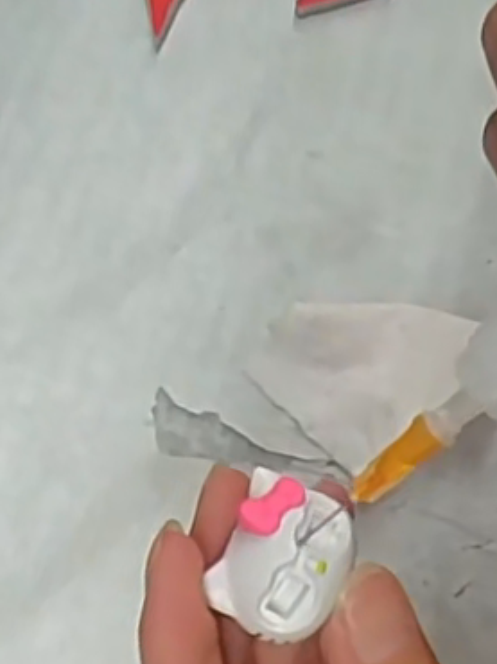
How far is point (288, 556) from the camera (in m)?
0.16
